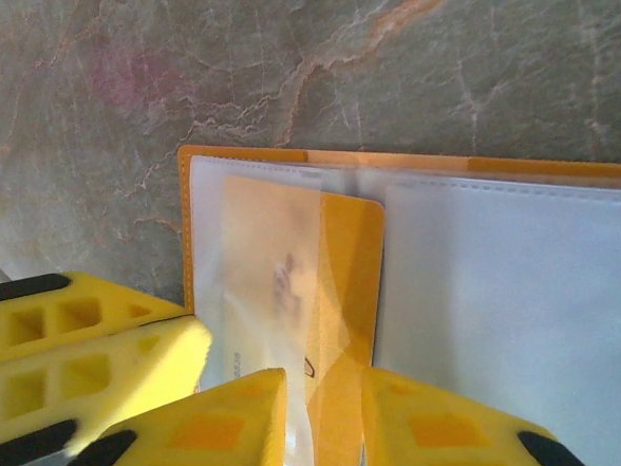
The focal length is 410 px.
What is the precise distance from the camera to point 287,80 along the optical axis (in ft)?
0.37

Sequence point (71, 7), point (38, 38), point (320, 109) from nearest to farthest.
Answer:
point (320, 109), point (71, 7), point (38, 38)

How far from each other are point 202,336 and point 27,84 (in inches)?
9.32

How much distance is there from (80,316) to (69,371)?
1.9 cm

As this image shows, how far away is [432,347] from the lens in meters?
0.09

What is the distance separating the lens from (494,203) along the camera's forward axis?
76 mm

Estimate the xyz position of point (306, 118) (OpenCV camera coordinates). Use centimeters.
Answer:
(-0.1, -3.0, 11.0)

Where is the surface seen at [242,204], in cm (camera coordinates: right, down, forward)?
(-2.1, -0.9, 12.7)

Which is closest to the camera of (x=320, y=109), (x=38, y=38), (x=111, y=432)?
(x=111, y=432)

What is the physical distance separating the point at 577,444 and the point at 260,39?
0.391ft

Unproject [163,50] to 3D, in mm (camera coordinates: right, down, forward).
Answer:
(-53, -66, 151)

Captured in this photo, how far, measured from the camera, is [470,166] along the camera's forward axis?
3.20 inches

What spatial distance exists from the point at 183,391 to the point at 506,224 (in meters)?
0.09

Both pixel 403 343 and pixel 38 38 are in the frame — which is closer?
pixel 403 343

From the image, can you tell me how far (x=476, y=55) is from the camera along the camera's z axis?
7.8 cm

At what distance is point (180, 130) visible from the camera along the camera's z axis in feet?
0.50

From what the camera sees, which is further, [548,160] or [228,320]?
[228,320]

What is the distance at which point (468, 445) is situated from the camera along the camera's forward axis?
62mm

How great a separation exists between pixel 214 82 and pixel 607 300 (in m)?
0.12

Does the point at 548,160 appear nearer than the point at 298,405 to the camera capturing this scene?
Yes

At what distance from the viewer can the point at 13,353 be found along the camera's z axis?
0.325 ft

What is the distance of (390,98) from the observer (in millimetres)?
92

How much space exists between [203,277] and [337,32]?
0.09 metres
